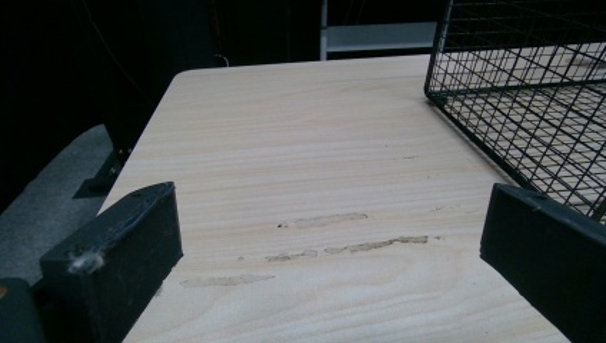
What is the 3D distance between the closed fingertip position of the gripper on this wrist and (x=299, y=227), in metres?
0.089

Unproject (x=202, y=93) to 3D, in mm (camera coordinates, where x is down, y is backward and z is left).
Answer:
(-96, -382, 124)

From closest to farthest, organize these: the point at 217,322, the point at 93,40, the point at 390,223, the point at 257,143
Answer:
the point at 217,322 → the point at 390,223 → the point at 257,143 → the point at 93,40

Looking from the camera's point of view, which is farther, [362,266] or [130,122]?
[130,122]

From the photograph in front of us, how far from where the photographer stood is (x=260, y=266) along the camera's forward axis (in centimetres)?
17.4

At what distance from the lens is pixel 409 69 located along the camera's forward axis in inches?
16.59

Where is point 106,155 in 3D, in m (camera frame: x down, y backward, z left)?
(-0.089, -1.635, 1.043)

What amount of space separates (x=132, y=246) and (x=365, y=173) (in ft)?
0.642

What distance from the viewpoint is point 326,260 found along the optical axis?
0.576 ft

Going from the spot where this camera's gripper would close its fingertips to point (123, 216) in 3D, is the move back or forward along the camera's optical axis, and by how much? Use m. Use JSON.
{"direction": "back", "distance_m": 0.047}

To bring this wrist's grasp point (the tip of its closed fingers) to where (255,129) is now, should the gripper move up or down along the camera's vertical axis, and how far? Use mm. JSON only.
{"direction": "up", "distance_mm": 49}

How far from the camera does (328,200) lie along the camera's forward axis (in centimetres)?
21.7

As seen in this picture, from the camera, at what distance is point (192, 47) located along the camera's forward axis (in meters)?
1.388

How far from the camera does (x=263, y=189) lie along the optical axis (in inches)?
9.02

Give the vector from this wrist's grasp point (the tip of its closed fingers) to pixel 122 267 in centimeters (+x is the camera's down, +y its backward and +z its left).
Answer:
(1.1, 5.3, 4.5)

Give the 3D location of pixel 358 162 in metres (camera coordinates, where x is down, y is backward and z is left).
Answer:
(-0.008, -0.252, -0.045)

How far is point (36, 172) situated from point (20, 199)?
13.6 cm

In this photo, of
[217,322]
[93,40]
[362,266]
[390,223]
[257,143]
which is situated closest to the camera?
[217,322]

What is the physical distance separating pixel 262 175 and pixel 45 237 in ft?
4.481

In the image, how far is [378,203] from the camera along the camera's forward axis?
0.212m

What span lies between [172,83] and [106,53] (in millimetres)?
1077

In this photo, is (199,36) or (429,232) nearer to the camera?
(429,232)

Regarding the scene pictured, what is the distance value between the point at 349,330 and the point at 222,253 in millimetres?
83

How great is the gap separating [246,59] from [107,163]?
1031mm

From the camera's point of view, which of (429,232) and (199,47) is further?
(199,47)

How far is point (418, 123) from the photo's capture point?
301 mm

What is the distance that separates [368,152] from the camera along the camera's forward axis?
26.5cm
